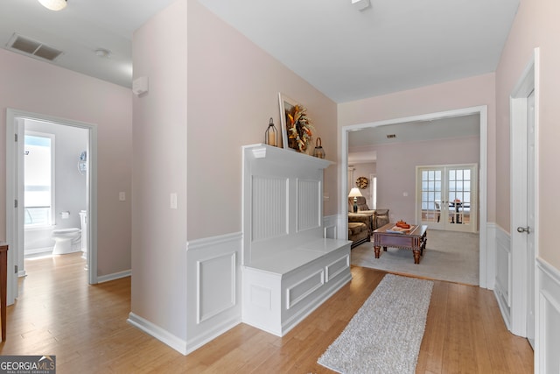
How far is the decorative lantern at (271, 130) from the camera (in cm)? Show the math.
Edges: (271, 117), (271, 146)
Physical size ≈ 30.3 cm
Size in pixels = 146 − 117 = 29 px
Focal length ≈ 270 px
Depth = focal length × physical size / size in pixels = 270 × 30.3 / 29 = 282.1 cm
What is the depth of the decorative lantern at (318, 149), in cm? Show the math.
Edges: (320, 137), (316, 157)
Physical size ≈ 28.6 cm
Size in pixels = √((320 − 316)² + (157 − 137)²) = 20 px
Depth = focal length × physical size / size in pixels = 270 × 28.6 / 20 = 386.1 cm
